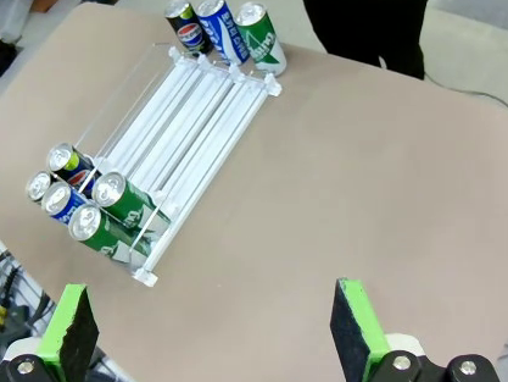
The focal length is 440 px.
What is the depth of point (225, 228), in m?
0.636
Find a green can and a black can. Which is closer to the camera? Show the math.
Green can: at (115, 194), depth ~ 55.8 cm
Black can: at (179, 12), depth ~ 75.1 cm
Depths: 55.8 < 75.1
Answer: green can
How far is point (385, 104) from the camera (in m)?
0.639
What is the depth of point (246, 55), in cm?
77.1
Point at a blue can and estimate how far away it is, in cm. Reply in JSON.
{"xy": [215, 15], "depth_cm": 69.0}
